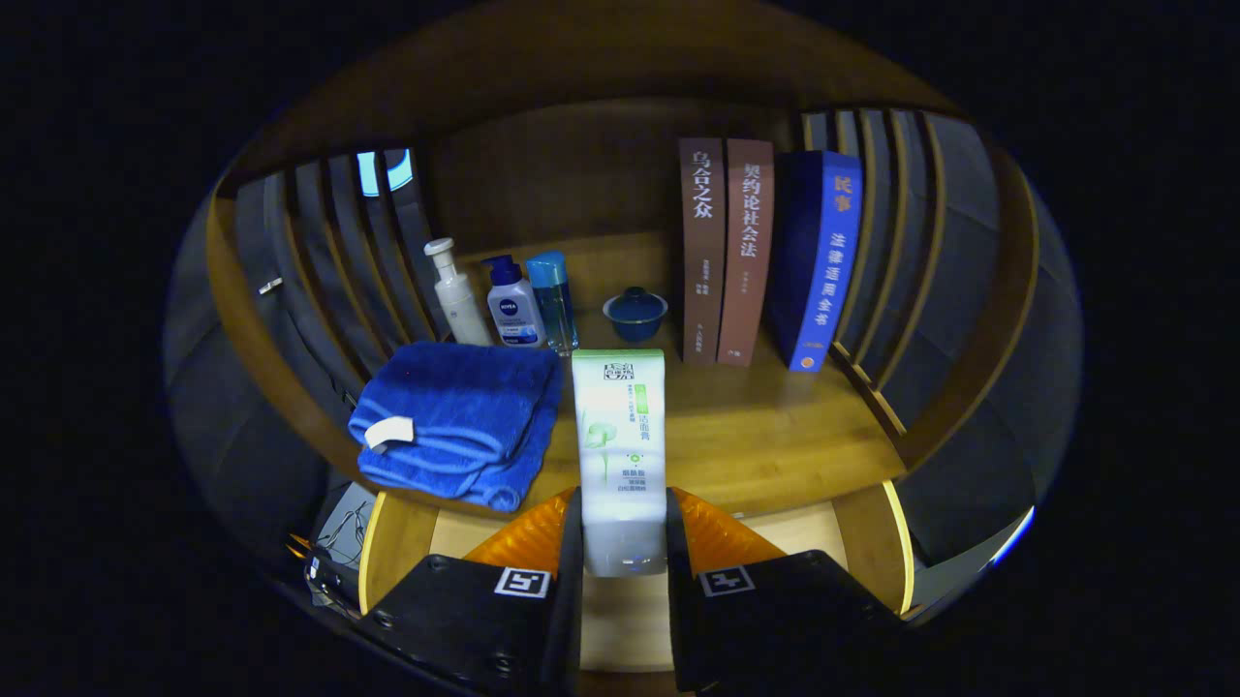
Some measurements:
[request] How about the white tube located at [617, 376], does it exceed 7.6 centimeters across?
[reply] No.
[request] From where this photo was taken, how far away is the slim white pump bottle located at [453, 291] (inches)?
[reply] 12.6 inches.
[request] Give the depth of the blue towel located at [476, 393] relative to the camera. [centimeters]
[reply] 24.5 centimeters.
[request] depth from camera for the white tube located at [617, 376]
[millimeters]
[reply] 126 millimeters.
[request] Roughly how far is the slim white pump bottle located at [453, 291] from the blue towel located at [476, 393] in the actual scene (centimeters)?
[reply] 16.1 centimeters.
